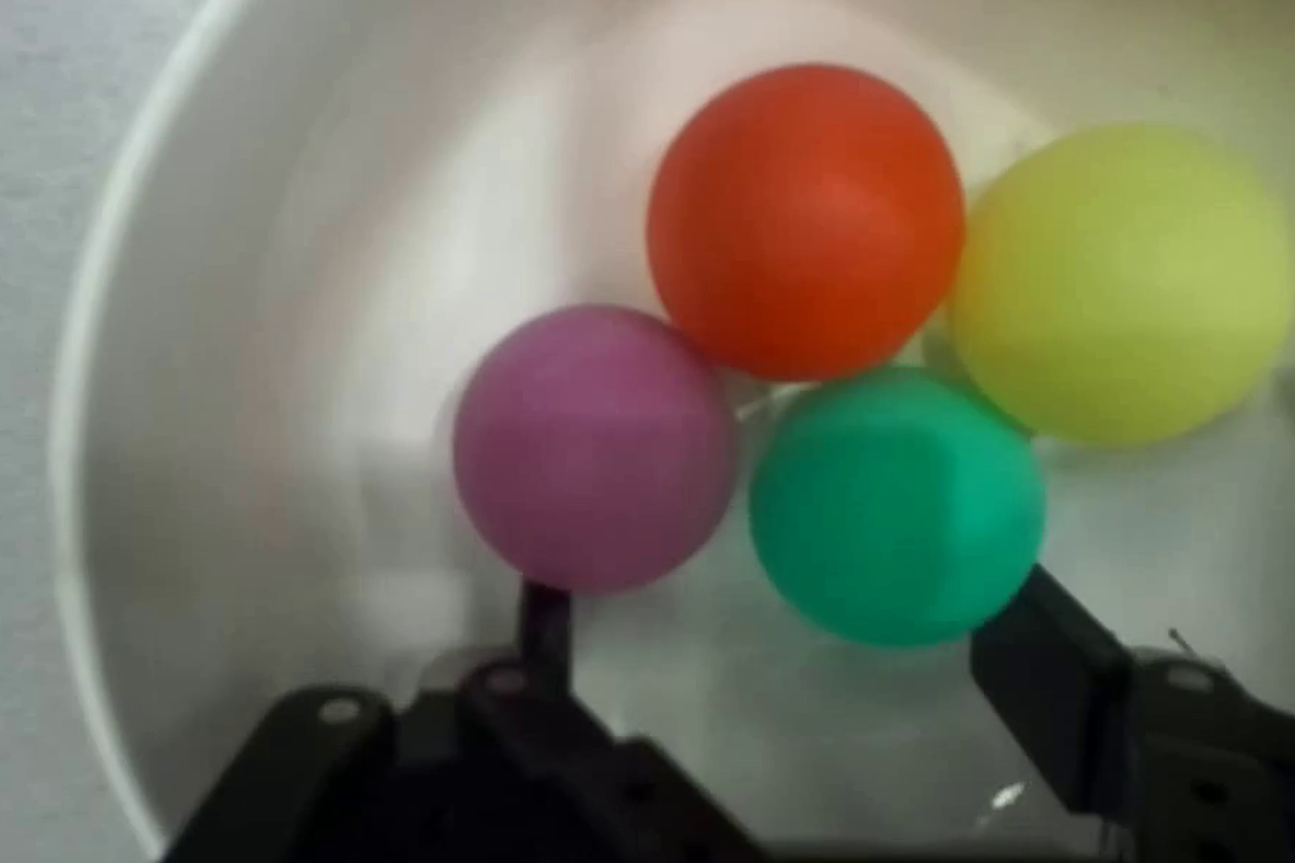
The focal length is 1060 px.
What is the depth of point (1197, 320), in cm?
12.1
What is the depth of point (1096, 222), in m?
0.122
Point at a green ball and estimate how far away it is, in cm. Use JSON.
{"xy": [898, 504], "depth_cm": 13.2}
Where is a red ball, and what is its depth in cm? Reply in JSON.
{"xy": [807, 222], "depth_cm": 11.7}
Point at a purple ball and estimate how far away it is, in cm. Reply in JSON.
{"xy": [597, 450], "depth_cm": 13.3}
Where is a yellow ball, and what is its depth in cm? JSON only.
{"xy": [1124, 284], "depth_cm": 12.2}
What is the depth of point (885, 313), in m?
0.123
